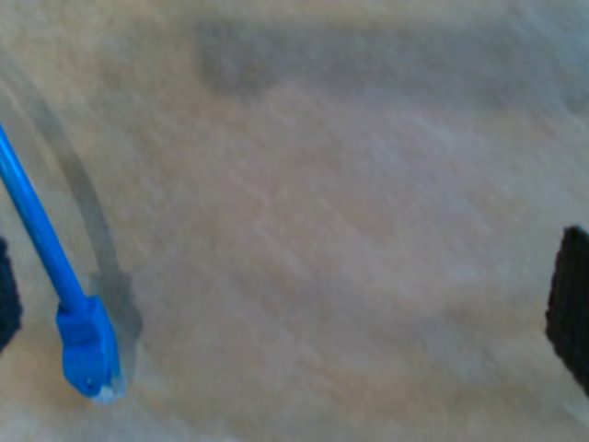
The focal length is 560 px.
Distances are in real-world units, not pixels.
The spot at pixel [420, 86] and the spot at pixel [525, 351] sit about 0.104 m from each other.
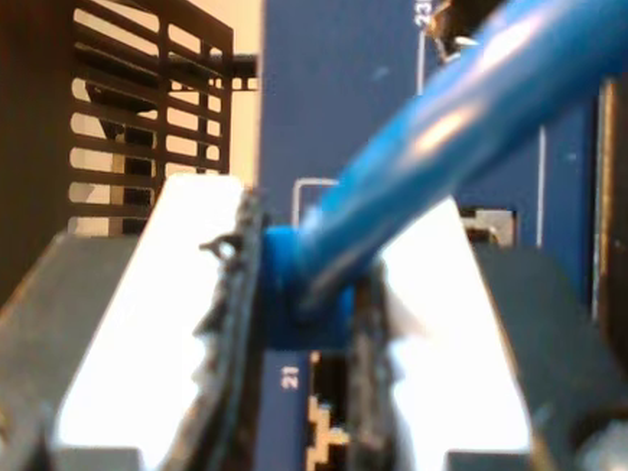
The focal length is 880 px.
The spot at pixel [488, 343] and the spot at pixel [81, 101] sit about 0.343 m from each other.
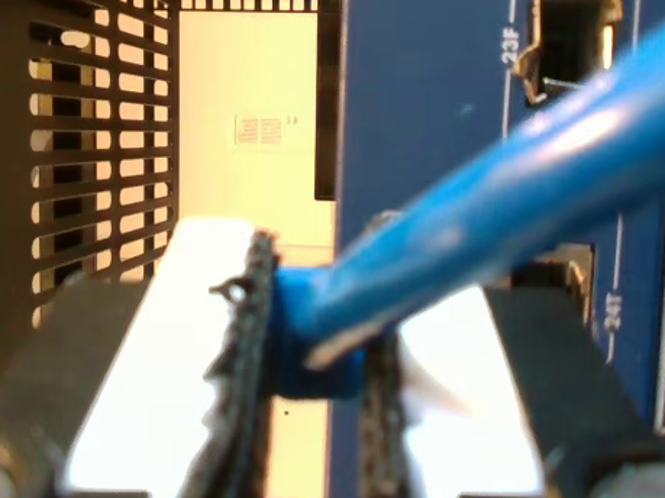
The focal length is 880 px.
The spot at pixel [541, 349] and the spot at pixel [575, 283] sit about 0.048 m from each other.
